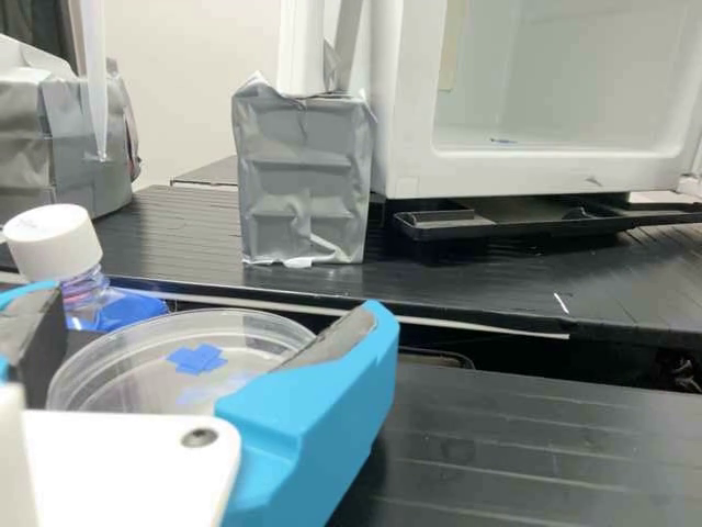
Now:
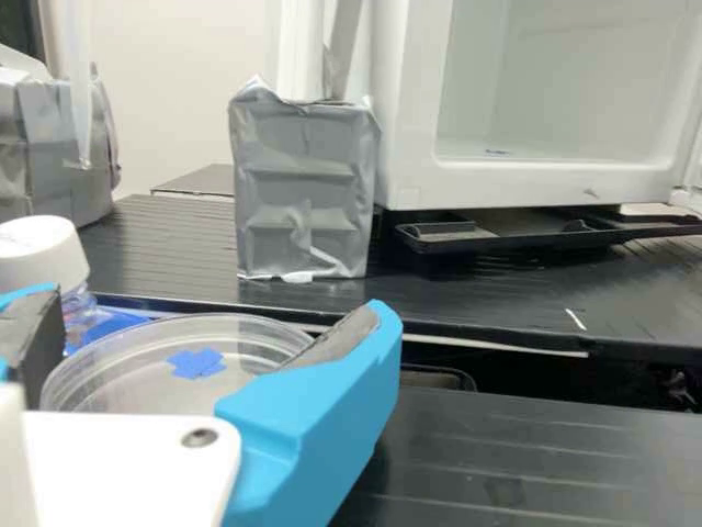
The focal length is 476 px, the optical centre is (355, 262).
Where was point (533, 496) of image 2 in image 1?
[487, 457]
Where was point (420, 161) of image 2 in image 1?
[418, 151]
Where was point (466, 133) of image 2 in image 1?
[478, 122]
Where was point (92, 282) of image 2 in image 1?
[108, 266]
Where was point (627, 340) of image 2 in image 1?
[611, 324]
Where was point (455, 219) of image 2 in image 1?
[455, 207]
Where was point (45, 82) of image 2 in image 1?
[67, 81]
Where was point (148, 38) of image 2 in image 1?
[172, 33]
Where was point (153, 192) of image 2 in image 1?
[172, 183]
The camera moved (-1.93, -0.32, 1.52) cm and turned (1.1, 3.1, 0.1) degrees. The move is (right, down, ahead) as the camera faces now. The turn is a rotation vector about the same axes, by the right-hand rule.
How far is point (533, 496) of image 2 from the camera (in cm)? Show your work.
In image 1: (487, 457)
Lens distortion: small
With the camera's turn undone = (487, 457) rotated by (-1.1, -3.1, -0.1) degrees = (461, 465)
Parallax in x = 461 - 533 = -72 px
Pixels from centre = 461 - 355 = 106 px
Depth = (focal length * move right - pixels from centre * move ahead) / parallax = (476 * (-1.93) - 106 * 1.52) / (-72) = (-918.68 - 161.12) / (-72) = -1079.8 / (-72) = 15.0 cm
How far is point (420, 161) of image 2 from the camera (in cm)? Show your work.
In image 1: (418, 151)
Lens distortion: small
With the camera's turn undone = (418, 151) rotated by (-1.1, -3.1, -0.1) degrees = (392, 161)
Parallax in x = 392 - 420 = -28 px
Pixels from centre = 392 - 355 = 37 px
Depth = (focal length * move right - pixels from centre * move ahead) / parallax = (476 * (-1.93) - 37 * 1.52) / (-28) = (-918.68 - 56.24) / (-28) = -974.92 / (-28) = 34.8 cm
